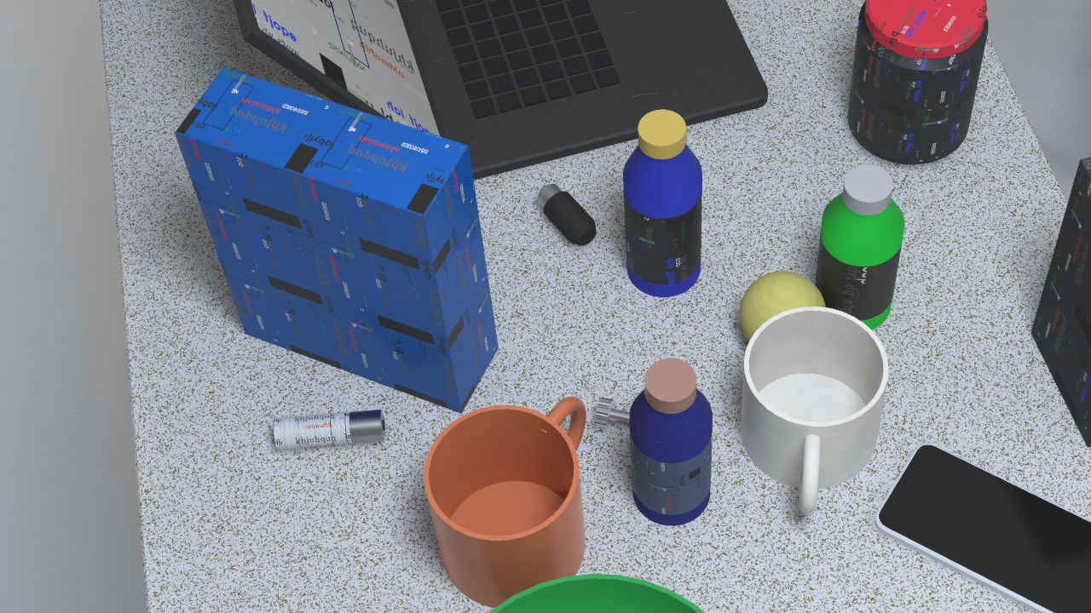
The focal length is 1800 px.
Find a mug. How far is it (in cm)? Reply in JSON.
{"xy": [813, 386], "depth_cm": 118.1}
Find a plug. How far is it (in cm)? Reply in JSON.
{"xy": [567, 214], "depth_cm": 125.2}
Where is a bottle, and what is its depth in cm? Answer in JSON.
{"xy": [861, 247], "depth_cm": 113.3}
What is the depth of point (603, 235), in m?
1.268
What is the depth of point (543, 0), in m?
1.384
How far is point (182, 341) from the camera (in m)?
1.237
